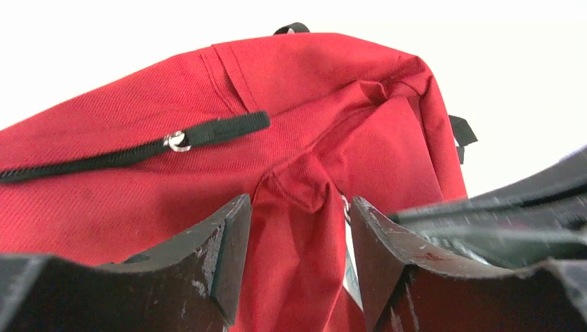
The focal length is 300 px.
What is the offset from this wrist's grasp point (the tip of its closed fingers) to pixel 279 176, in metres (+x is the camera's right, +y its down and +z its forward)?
(-0.011, -0.013, 0.025)

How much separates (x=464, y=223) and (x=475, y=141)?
1.071ft

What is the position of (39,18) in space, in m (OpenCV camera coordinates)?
(-0.159, -0.091, 0.182)

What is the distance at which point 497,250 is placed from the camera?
0.140m

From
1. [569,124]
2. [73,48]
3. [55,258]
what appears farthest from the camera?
[569,124]

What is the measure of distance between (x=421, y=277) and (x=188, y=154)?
0.428ft

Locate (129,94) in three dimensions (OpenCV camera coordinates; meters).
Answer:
(-0.088, -0.037, 0.154)

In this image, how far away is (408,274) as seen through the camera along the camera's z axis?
2.67 inches

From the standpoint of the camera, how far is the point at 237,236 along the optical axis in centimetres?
11.8

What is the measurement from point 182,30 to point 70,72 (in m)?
0.080

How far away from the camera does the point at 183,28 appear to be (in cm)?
22.5

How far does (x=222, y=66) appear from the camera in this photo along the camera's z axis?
0.669 feet

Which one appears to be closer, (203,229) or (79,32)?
(203,229)

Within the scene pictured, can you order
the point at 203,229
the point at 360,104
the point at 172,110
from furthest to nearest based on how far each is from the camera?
1. the point at 360,104
2. the point at 172,110
3. the point at 203,229

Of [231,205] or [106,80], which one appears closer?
[231,205]

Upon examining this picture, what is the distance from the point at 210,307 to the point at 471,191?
44.0cm

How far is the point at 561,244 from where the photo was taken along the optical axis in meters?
0.127

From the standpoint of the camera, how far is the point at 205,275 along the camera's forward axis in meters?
0.081

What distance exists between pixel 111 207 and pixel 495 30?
0.560 meters

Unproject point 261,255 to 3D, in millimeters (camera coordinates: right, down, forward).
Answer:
(-22, 52, 173)

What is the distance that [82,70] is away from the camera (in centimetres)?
19.3

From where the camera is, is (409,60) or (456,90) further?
(456,90)

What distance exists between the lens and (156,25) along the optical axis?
215 millimetres

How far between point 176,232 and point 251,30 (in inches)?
7.16

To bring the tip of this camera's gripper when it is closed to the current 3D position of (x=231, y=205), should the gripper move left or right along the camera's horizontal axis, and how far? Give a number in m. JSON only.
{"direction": "left", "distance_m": 0.029}

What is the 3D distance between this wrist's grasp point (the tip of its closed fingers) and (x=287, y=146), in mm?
50

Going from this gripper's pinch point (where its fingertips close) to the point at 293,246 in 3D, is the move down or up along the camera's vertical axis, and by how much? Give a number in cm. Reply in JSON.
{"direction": "down", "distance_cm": 2.8}
